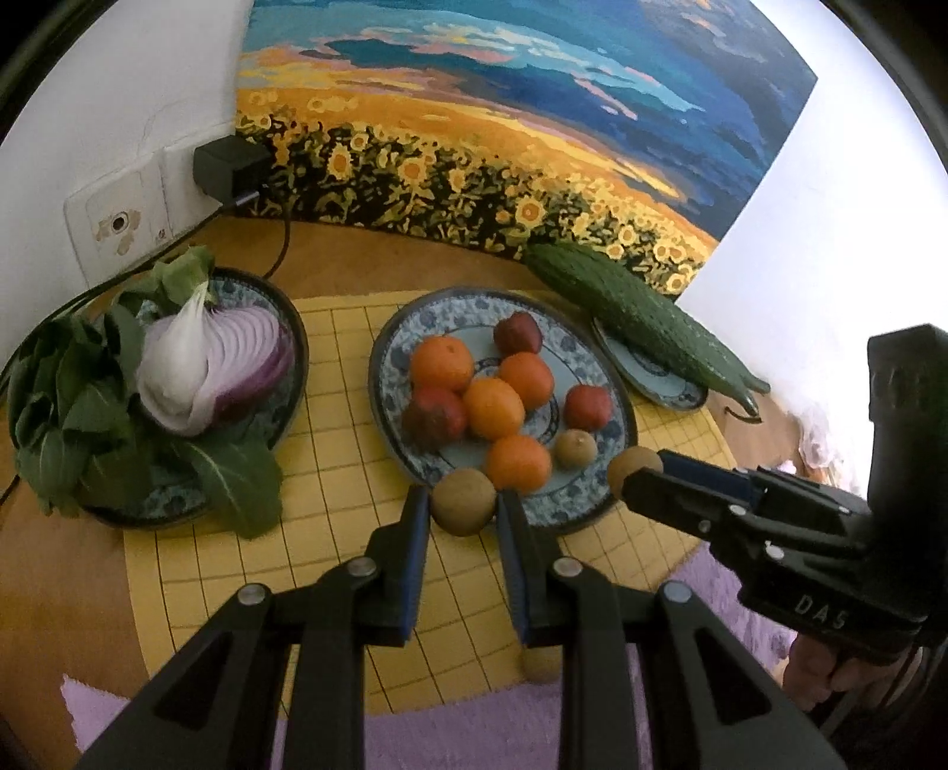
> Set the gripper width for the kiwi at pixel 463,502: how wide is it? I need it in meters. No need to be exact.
Around 0.02 meters across.
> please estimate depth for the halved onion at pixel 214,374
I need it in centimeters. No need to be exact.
Roughly 12 centimeters from the viewpoint.
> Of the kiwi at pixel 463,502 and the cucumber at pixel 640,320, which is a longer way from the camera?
That would be the cucumber.
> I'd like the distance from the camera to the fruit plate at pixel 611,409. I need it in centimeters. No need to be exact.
That's 21 centimeters.
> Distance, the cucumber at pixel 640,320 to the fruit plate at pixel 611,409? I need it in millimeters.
Around 96 millimeters, point to point.
